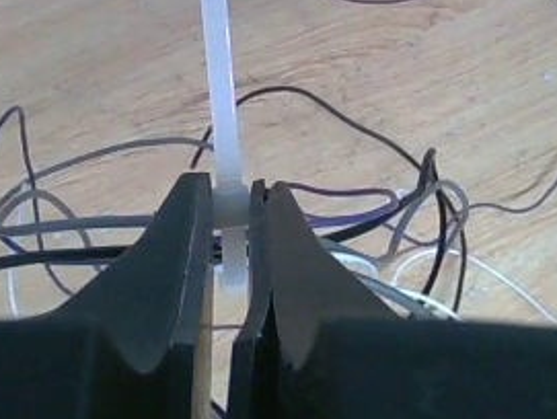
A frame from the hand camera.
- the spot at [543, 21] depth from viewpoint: 48 centimeters
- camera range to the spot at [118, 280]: 9 centimeters
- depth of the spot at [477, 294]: 44 centimeters
